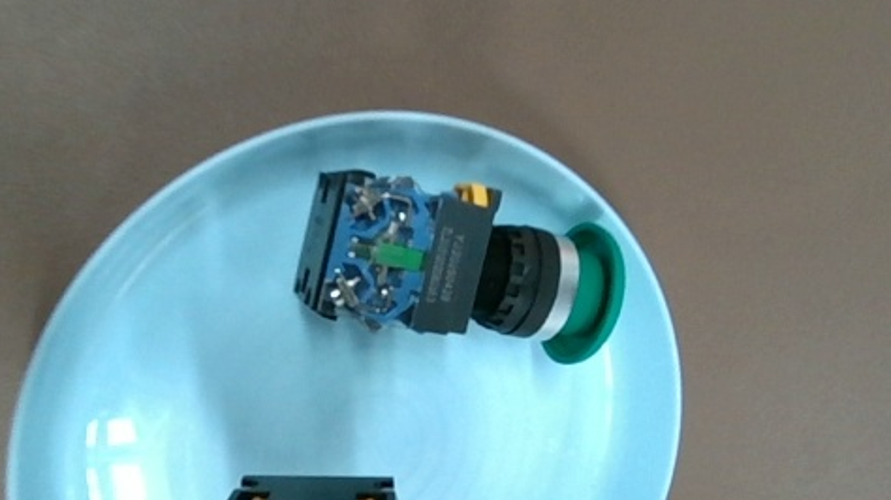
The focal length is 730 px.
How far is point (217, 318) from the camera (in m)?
0.19
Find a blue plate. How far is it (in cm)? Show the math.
Location: (183, 376)
Edge pixels: (25, 380), (679, 380)
Span in the image = 679 - 25 = 654 px
True span: about 17.6 cm
Distance = focal length * true span / span in the image = 730 * 17.6 / 654 = 19.6 cm
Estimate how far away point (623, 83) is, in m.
0.21
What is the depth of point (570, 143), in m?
0.21
